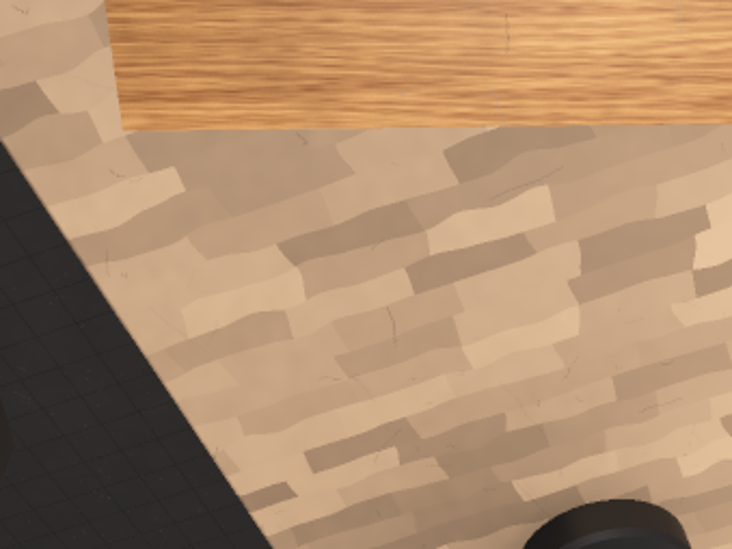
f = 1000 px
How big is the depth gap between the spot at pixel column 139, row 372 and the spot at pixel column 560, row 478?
Roughly 751 mm.
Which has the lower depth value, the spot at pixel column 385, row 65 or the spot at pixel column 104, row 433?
The spot at pixel column 385, row 65.
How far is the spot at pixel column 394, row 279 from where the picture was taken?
Roughly 410 mm.
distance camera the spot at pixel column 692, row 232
Roughly 404 mm.
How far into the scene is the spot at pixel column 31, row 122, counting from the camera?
Roughly 359 mm.
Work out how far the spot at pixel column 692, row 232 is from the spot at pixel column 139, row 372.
Roughly 938 mm.
